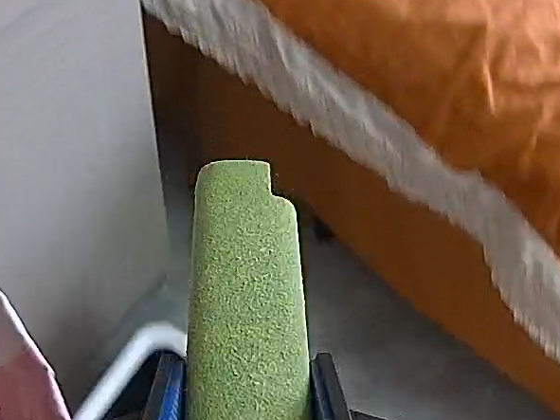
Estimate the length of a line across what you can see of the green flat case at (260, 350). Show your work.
Physical span: about 2.4 cm
Edge pixels: (186, 354), (308, 349)
Span in the image = sqrt((308 - 186)^2 + (354 - 349)^2) = 122 px
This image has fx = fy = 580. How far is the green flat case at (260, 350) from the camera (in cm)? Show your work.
Distance from the camera = focal length * physical span / span in the image = 580 * 2.4 / 122 = 11.4 cm
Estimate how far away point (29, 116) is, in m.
0.376
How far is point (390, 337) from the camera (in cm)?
90.0
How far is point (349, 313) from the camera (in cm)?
91.5
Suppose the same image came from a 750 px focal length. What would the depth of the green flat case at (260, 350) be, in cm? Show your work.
Distance from the camera = focal length * physical span / span in the image = 750 * 2.4 / 122 = 14.8 cm
